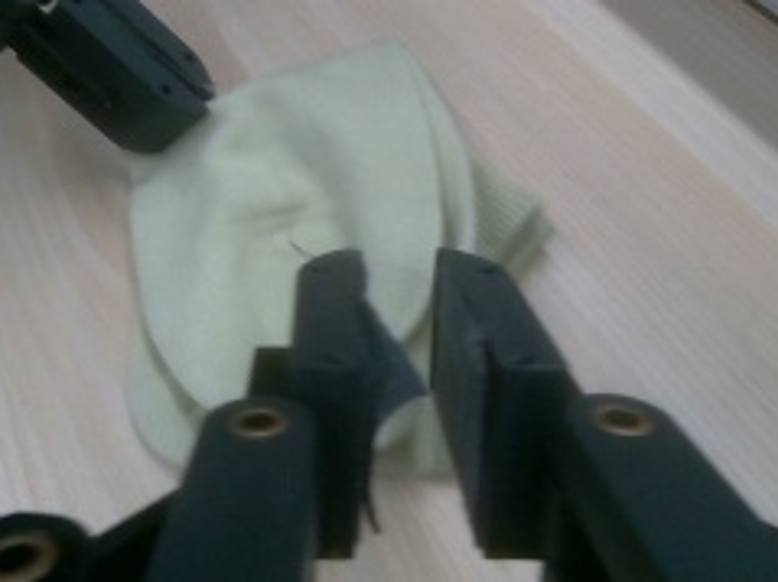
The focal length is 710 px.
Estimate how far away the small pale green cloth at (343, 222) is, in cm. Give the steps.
Actual size: about 8.1 cm
Opposite edges: (140, 302), (479, 169)
Size in pixels = sqrt((479 - 140)^2 + (302 - 169)^2) = 364 px
Distance = focal length * actual size / size in pixels = 710 * 8.1 / 364 = 15.8 cm
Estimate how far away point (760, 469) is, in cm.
13.9
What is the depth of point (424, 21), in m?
0.213
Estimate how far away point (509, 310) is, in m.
0.081
